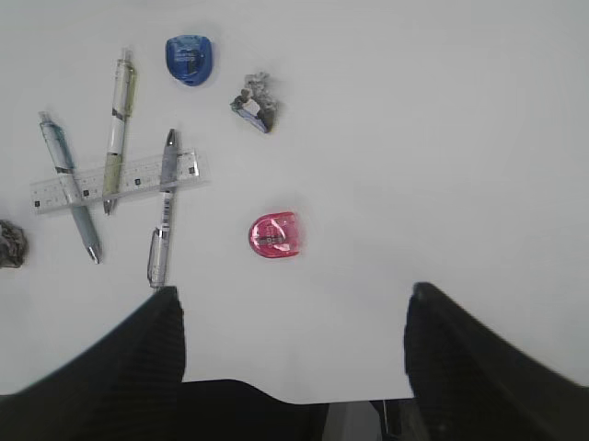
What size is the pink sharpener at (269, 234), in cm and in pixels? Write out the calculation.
True span: about 4.0 cm
Edges: (249, 234), (299, 234)
Span in pixels = 299 - 249 = 50 px
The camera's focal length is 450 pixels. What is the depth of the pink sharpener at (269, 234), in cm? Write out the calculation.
Distance from the camera = focal length * true span / span in pixels = 450 * 4.0 / 50 = 36.0 cm
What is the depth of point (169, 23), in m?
0.402
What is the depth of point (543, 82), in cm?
34.4
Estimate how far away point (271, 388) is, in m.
0.381
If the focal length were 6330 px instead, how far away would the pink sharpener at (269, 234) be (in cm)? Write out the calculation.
Distance from the camera = focal length * true span / span in pixels = 6330 * 4.0 / 50 = 506.4 cm
